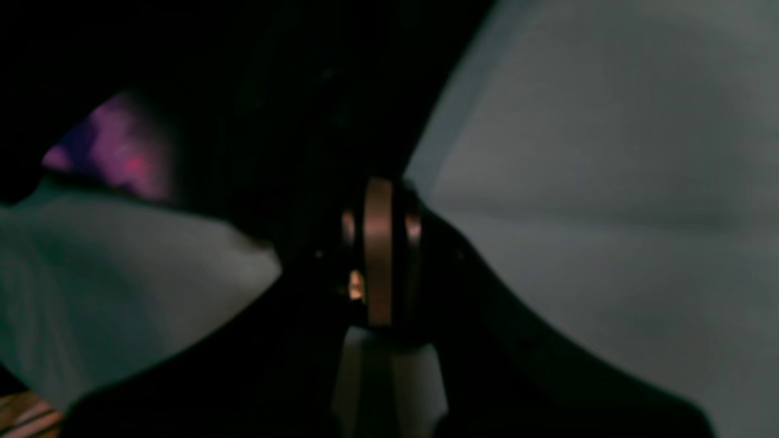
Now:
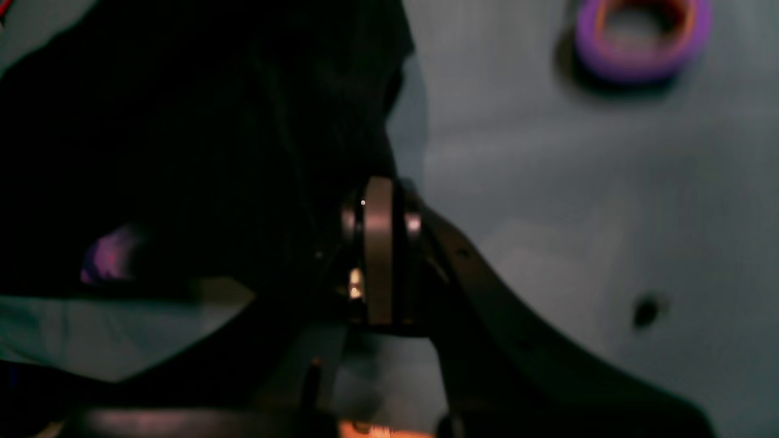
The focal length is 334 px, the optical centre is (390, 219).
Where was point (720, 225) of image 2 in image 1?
out of view
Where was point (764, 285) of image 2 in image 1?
out of view
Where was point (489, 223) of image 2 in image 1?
out of view
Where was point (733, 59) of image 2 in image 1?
out of view
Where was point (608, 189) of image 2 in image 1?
out of view
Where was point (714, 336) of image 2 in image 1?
out of view
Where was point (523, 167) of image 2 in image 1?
out of view
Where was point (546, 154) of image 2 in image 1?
out of view
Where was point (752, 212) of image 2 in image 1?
out of view
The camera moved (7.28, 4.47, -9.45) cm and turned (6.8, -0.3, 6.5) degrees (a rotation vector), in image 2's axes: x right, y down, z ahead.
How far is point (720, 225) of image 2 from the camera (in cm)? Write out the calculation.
In image 1: out of view, so can't triangulate
Depth by eye ≈ 13.6 cm
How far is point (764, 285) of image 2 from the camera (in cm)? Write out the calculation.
In image 1: out of view, so can't triangulate
Depth by eye ≈ 13.0 cm
